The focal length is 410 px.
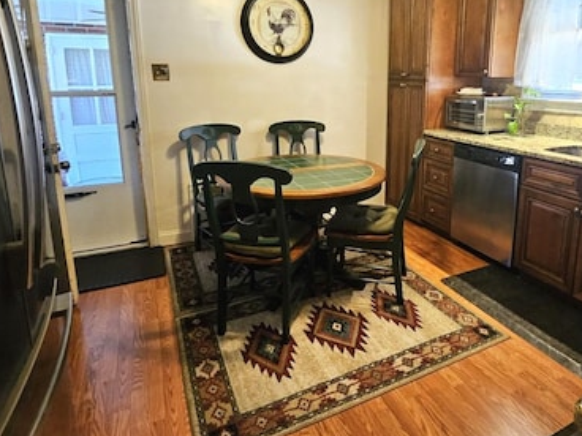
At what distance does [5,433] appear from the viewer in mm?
773

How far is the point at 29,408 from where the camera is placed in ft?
2.83

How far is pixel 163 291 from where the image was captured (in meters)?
2.78

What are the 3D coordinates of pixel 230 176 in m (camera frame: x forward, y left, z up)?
(1.91, 0.26, 0.20)

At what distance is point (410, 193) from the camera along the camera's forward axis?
2.16 m

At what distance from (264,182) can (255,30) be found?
1.61 metres

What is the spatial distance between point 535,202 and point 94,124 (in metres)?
3.11

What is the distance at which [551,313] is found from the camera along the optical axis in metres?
2.25

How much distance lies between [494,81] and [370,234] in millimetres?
1932

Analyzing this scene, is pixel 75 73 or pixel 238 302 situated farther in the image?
pixel 75 73

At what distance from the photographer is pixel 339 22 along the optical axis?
11.1 feet

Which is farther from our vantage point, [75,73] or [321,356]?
[75,73]

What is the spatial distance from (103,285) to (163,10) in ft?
6.32

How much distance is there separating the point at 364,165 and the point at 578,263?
1.36 meters

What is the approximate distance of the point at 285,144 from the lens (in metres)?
3.55

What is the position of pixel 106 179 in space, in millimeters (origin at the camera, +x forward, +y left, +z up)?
(3337, 1367, 329)

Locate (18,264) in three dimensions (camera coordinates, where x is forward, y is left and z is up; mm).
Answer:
(890, 511, -77)

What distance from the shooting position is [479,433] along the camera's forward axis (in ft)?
5.32

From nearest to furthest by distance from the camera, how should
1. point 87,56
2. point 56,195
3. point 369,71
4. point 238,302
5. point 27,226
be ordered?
1. point 27,226
2. point 56,195
3. point 238,302
4. point 87,56
5. point 369,71

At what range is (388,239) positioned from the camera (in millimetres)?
2282

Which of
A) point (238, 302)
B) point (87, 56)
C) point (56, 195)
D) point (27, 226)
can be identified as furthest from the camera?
point (87, 56)

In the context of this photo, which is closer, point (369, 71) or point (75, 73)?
point (75, 73)

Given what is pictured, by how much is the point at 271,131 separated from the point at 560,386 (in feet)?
8.37
